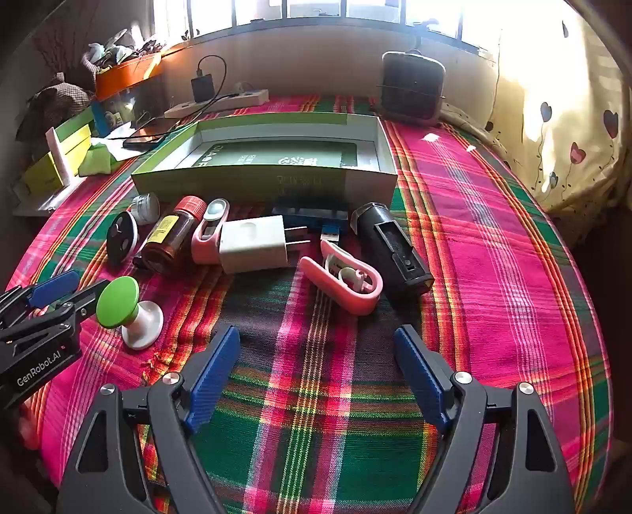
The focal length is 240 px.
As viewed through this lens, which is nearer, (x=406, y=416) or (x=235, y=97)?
(x=406, y=416)

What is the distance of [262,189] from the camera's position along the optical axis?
183 mm

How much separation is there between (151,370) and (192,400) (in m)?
0.07

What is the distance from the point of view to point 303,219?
0.533 feet

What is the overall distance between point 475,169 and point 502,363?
0.26m

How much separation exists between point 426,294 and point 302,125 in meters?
0.25

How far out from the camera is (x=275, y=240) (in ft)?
0.46

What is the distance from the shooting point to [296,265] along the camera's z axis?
0.502ft

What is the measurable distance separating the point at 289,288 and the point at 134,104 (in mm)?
720

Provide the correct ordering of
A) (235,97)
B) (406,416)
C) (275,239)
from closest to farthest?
1. (406,416)
2. (275,239)
3. (235,97)

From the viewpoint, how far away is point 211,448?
0.08 metres

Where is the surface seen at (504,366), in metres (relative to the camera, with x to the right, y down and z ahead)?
(0.113, 0.060, 0.102)

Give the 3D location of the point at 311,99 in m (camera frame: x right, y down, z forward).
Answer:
(-0.008, -0.374, 0.456)

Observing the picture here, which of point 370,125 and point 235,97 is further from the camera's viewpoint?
point 235,97

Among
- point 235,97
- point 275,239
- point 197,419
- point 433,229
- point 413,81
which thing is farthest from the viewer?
point 235,97

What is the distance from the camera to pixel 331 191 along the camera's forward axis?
0.580 feet

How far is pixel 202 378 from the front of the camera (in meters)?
0.07

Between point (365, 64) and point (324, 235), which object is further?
point (365, 64)

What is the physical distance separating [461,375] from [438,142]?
14.12 inches

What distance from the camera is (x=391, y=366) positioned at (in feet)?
0.36

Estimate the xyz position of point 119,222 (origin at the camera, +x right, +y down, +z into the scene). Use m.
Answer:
(-0.166, -0.037, 0.155)

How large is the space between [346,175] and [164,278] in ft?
0.48

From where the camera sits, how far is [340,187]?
173 millimetres
